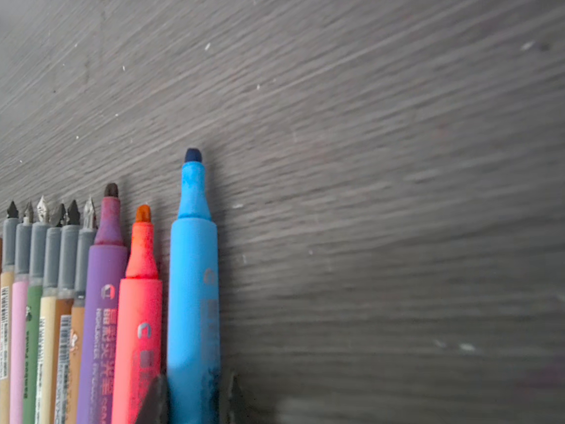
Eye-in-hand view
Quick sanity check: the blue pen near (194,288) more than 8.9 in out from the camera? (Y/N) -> N.
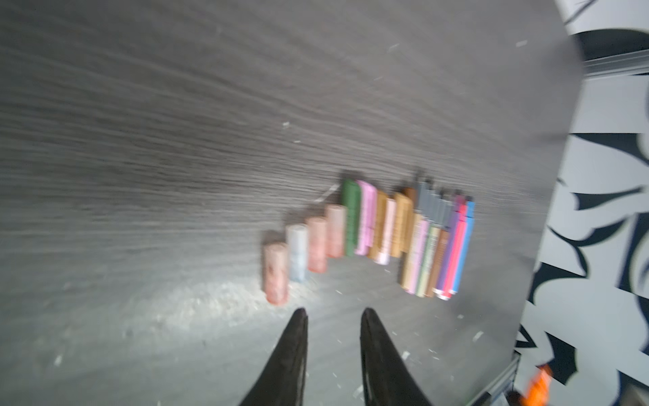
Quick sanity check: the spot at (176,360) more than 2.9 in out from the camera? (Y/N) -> Y.
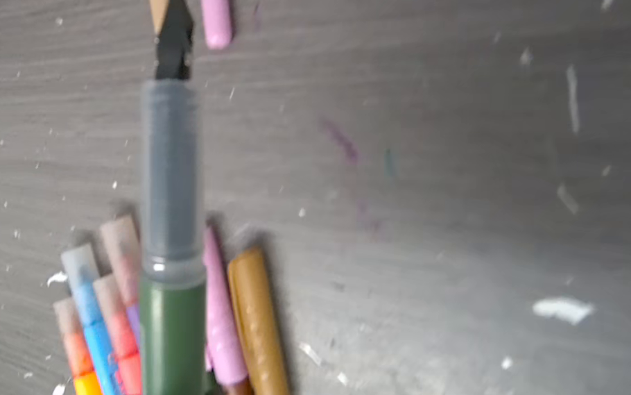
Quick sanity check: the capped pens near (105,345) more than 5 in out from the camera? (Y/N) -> Y.
